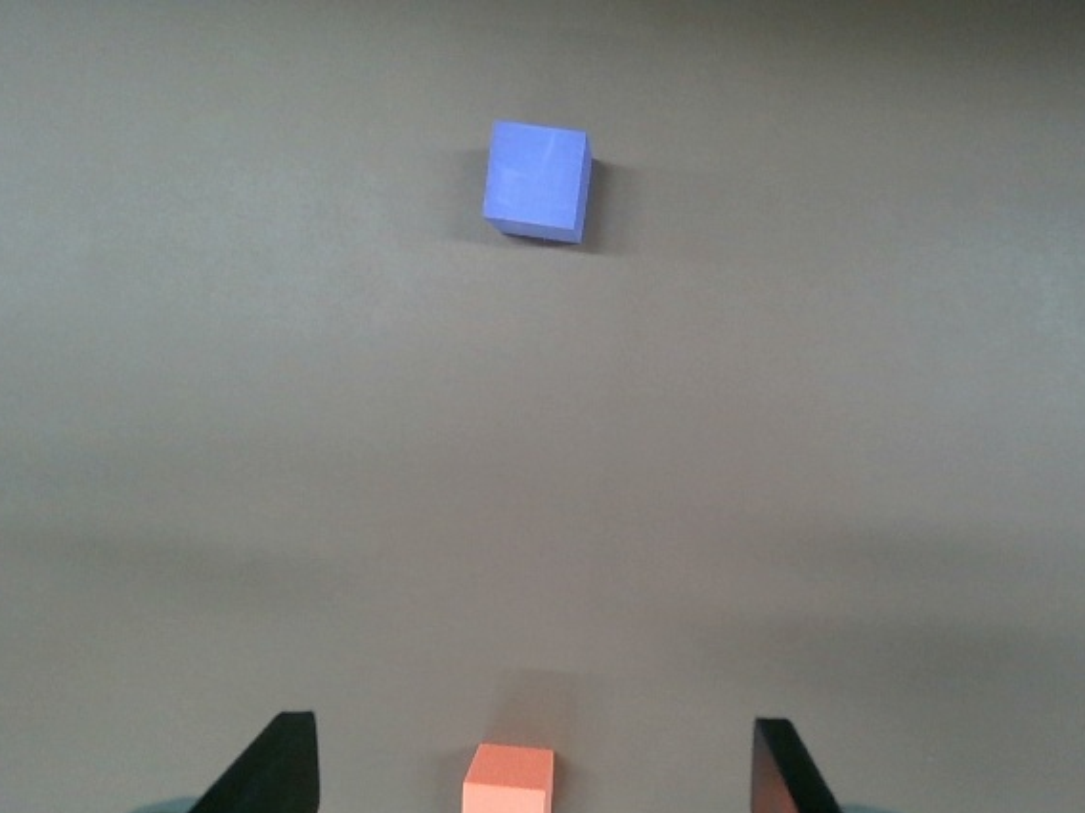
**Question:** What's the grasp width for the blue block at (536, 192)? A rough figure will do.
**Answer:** about 6 cm

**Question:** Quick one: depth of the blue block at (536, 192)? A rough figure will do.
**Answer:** about 47 cm

